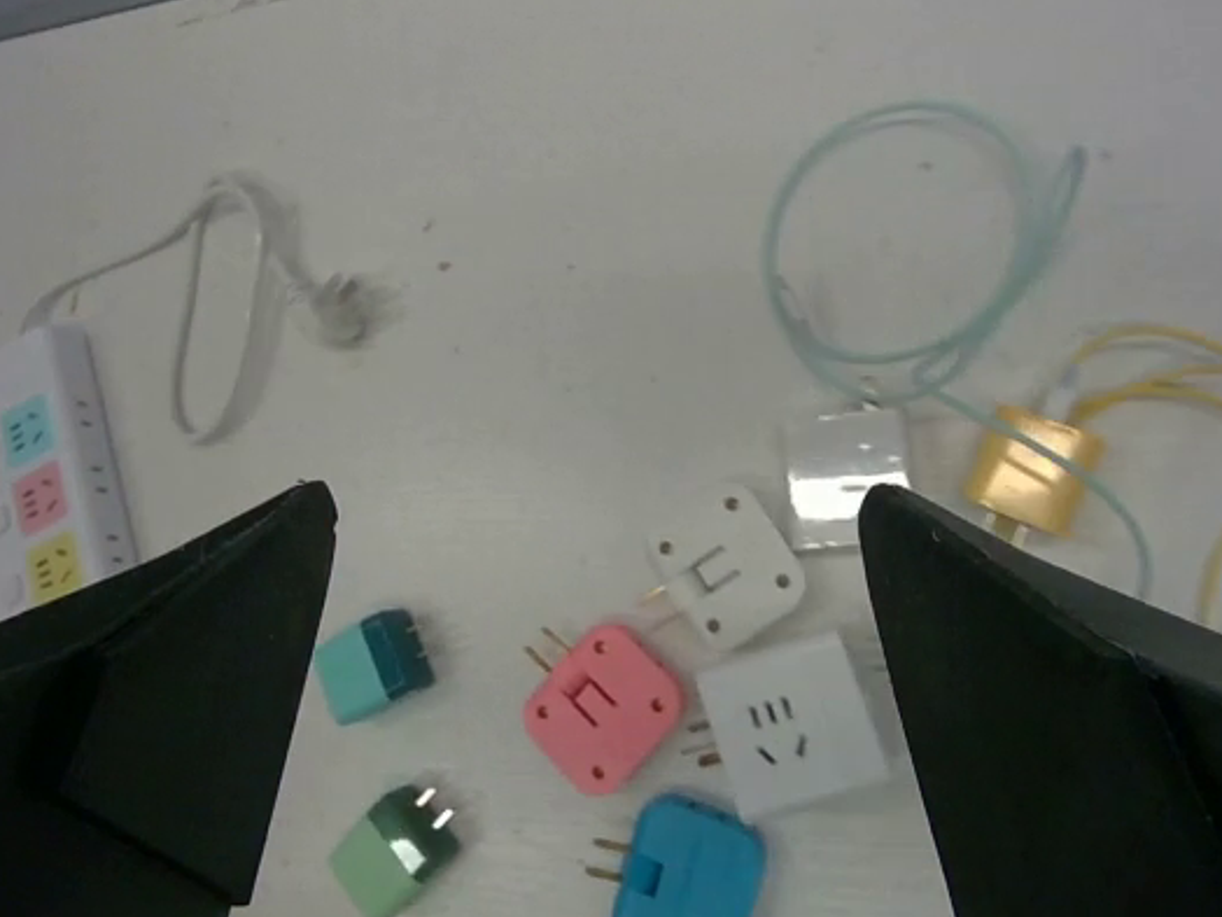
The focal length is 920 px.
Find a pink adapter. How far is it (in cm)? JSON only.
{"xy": [609, 703], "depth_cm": 40.7}
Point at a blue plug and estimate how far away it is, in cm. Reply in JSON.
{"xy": [696, 862], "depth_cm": 38.2}
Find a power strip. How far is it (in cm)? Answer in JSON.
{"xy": [29, 404], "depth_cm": 52.0}
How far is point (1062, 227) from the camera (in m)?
0.403
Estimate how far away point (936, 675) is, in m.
0.117
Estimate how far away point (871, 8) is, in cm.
44.9
